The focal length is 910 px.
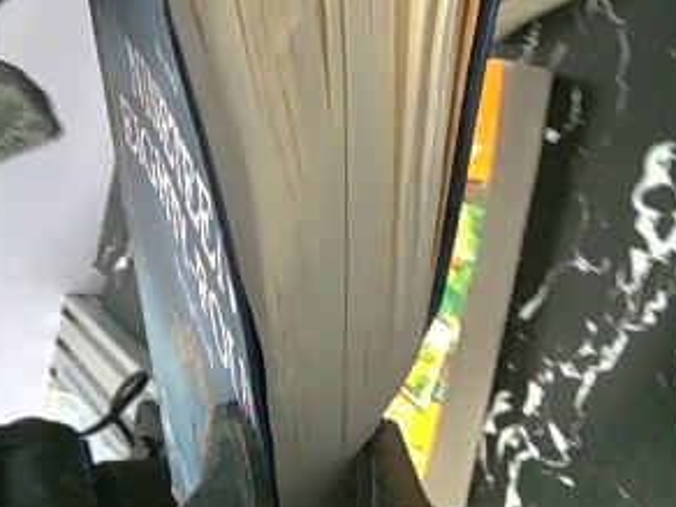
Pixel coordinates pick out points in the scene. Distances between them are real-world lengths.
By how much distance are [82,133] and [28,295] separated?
0.15m

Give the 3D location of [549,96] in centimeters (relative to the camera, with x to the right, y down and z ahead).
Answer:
(8.8, -6.6, 37.5)

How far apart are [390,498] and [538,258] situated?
11.53 inches

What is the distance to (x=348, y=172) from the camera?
0.10 meters

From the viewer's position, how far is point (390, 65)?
3.90 inches

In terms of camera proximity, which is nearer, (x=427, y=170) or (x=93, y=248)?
(x=427, y=170)

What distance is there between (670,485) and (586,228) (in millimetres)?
100

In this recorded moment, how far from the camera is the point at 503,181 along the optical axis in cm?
37.5

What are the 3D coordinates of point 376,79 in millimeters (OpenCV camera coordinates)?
(4, -19, 99)

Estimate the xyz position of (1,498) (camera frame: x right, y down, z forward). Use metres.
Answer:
(-0.178, 0.129, 0.485)

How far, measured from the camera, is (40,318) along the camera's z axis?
2.661ft

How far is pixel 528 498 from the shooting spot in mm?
384

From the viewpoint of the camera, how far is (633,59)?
343mm

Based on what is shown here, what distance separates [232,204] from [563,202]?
291 mm

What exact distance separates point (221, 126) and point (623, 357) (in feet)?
0.93

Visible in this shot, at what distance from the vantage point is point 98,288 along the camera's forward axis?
0.81 meters

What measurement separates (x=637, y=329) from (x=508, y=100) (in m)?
0.10

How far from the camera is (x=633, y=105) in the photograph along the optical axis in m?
0.34

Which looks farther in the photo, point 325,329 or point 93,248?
point 93,248

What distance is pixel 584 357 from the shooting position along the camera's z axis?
1.188 ft
